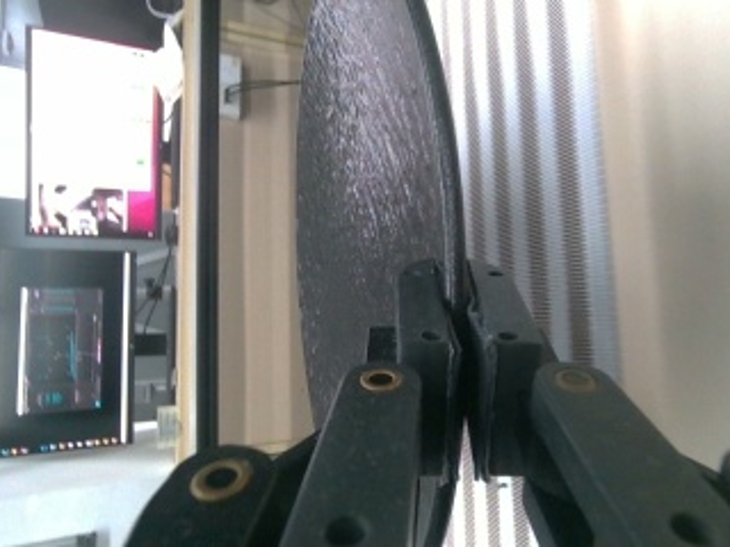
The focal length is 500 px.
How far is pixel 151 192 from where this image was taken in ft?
5.310

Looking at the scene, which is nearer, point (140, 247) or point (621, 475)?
point (621, 475)

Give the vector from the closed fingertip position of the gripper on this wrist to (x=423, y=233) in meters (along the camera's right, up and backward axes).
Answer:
(-0.002, 0.018, -0.020)

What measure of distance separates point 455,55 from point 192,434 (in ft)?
3.581

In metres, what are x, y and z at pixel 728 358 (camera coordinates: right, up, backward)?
(0.107, -0.025, -0.138)

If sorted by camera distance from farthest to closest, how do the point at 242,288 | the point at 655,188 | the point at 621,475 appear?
the point at 242,288, the point at 655,188, the point at 621,475

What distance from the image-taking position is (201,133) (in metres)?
1.083

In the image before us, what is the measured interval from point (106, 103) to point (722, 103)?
1.743m

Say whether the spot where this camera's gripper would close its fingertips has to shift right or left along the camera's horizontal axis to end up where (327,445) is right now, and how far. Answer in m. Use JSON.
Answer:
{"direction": "left", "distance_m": 0.022}

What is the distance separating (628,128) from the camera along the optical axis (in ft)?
0.554

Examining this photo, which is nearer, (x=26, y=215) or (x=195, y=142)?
(x=195, y=142)

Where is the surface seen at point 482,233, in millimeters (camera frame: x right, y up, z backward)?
(62, 21, -258)

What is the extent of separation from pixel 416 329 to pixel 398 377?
0.012 m

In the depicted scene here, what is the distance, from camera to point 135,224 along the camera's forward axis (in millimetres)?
1601

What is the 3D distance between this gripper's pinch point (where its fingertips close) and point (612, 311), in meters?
0.100

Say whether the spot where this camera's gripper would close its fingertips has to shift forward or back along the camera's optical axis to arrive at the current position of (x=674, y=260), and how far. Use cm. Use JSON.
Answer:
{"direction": "forward", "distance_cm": 4.2}

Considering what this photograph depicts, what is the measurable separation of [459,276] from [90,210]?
1703 millimetres

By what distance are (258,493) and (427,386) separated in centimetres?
3.2

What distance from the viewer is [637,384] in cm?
16.1

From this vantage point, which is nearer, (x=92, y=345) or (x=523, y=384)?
(x=523, y=384)

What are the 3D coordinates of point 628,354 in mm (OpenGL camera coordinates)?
(90, -28, -163)

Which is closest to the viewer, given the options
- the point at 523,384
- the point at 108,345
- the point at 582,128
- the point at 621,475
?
the point at 621,475

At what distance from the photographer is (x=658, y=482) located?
0.162 ft

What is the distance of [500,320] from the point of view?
82mm

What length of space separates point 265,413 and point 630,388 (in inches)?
50.45

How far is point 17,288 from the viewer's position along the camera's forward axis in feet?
5.015

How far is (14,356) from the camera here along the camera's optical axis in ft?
4.961
